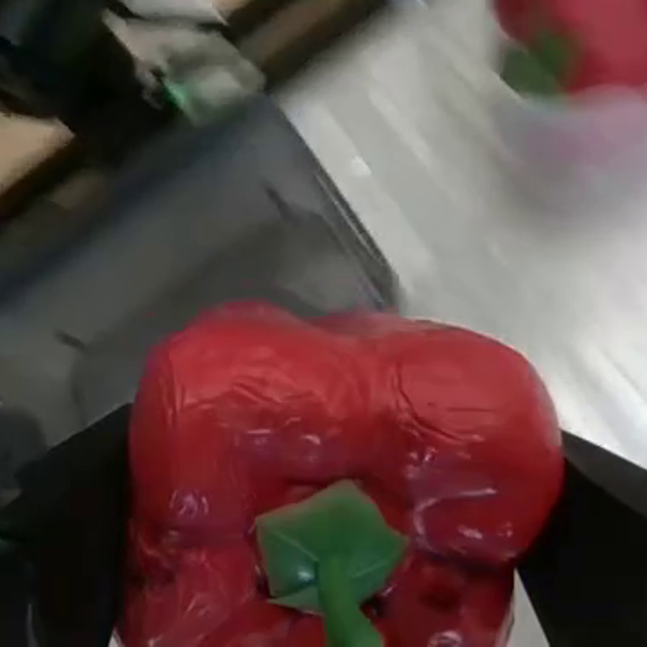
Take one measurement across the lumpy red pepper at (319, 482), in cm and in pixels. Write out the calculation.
True span ≈ 5.5 cm
Edge pixels: (133, 471), (555, 496)
Span in pixels = √((555 - 133)² + (496 - 471)²) = 423 px
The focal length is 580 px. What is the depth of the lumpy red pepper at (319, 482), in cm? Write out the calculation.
Distance from the camera = focal length · true span / span in pixels = 580 · 5.5 / 423 = 7.5 cm
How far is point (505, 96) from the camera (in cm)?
29.0
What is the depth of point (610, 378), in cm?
23.2
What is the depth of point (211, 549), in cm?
7.3
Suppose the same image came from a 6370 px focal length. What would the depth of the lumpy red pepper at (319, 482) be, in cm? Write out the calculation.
Distance from the camera = focal length · true span / span in pixels = 6370 · 5.5 / 423 = 82.8 cm
